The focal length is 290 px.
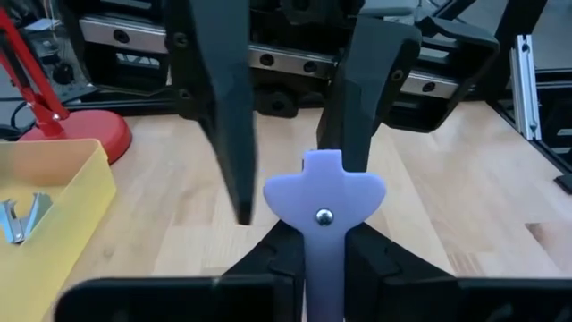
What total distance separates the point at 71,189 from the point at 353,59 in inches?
11.41

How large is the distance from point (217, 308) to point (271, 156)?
355 millimetres

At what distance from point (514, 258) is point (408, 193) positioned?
0.111 m

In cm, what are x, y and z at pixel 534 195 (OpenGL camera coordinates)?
(27.6, -3.5, -32.1)

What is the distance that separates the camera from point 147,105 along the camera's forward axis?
48.2 cm

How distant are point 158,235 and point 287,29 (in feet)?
0.853

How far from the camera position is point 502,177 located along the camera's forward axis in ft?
1.127

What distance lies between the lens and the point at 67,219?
26.8cm

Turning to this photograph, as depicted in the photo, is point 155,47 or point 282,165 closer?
point 155,47

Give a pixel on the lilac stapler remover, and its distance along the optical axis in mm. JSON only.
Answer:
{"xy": [323, 210], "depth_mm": 84}

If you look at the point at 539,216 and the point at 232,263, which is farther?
the point at 539,216

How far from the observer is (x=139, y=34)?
12.2 cm

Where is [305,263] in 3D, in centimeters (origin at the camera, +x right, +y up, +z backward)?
(0.5, -2.9, -8.5)

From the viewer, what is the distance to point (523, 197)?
32.0cm

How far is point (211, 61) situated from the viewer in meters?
0.091

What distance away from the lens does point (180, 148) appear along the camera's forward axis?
0.412m

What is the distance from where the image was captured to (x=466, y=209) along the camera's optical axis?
0.310 meters

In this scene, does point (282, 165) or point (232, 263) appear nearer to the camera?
point (232, 263)
